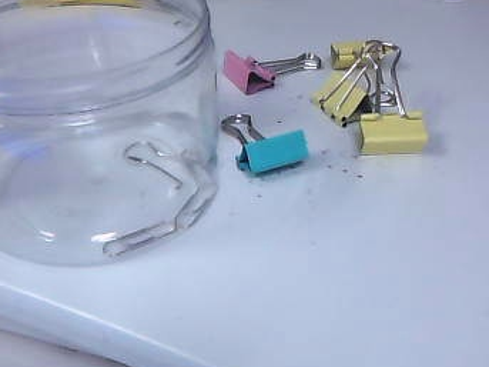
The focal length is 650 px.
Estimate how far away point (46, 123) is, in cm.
19.4
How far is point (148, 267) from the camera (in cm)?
22.1
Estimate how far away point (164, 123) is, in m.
0.216
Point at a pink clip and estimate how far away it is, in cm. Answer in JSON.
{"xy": [253, 77], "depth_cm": 31.6}
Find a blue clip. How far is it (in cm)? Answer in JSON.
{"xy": [263, 153], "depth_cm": 25.3}
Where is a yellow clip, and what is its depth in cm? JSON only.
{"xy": [389, 134], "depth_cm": 26.5}
